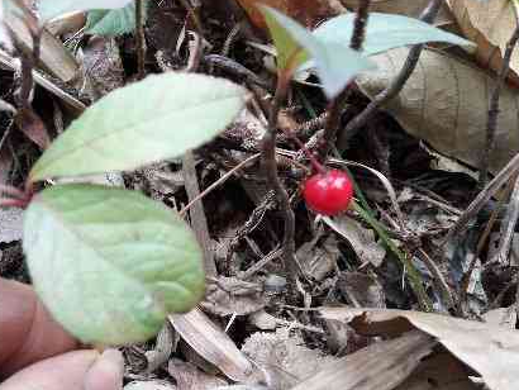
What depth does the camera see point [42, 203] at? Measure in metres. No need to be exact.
Maybe 0.16 metres.
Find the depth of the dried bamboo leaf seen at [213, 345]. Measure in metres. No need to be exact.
Maybe 0.22 metres.
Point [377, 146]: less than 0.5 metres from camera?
yes
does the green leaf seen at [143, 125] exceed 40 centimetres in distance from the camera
no
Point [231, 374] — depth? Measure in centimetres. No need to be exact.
Point [231, 374] sits about 22 centimetres away.
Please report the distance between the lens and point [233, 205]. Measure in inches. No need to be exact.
Maybe 10 inches.
